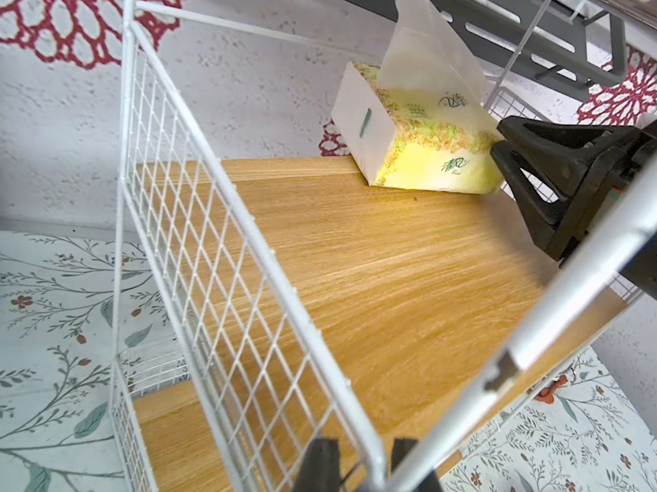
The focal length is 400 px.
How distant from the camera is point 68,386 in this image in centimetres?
37.8

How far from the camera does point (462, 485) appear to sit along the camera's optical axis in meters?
0.42

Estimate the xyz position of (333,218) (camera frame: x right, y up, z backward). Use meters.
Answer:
(0.004, 0.015, -0.224)

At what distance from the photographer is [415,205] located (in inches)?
10.06

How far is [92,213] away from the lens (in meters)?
0.51

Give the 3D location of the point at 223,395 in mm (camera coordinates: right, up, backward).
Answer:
(-37, -51, -153)

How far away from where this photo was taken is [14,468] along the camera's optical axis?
32.9cm

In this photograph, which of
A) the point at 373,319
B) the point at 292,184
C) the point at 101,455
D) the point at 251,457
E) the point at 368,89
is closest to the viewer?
the point at 251,457

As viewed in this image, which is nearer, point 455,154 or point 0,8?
point 455,154

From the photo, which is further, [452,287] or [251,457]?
[452,287]

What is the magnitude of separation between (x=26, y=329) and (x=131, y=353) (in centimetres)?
8.8

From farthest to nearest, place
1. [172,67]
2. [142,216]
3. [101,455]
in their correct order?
[172,67]
[101,455]
[142,216]

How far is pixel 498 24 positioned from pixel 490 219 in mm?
181

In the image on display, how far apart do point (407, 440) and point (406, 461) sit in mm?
14

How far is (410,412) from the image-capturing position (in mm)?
155

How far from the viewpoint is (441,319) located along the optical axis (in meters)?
0.19

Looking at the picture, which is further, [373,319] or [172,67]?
[172,67]

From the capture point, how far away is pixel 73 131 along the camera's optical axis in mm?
443

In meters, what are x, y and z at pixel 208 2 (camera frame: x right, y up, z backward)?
(-0.109, 0.213, -0.385)

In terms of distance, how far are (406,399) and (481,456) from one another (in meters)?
0.36

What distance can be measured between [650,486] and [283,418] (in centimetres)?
62.5

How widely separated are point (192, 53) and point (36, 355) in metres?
0.29

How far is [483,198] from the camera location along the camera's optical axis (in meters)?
0.29
